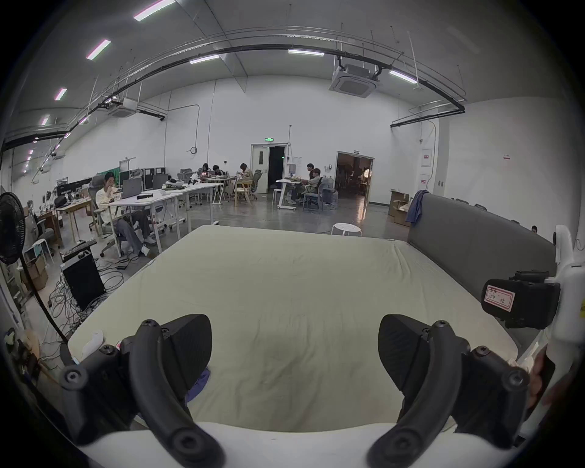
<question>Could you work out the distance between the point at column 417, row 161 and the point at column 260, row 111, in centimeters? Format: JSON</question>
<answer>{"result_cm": 750.8}</answer>
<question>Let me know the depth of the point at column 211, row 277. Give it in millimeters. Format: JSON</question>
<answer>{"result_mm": 780}</answer>
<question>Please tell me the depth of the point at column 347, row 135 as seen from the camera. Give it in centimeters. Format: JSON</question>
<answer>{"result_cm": 625.7}</answer>
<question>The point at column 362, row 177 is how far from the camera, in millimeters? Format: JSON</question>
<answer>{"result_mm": 7285}</answer>
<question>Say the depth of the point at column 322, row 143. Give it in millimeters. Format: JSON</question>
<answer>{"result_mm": 6393}</answer>
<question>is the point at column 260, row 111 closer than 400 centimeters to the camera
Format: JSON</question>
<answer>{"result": false}</answer>
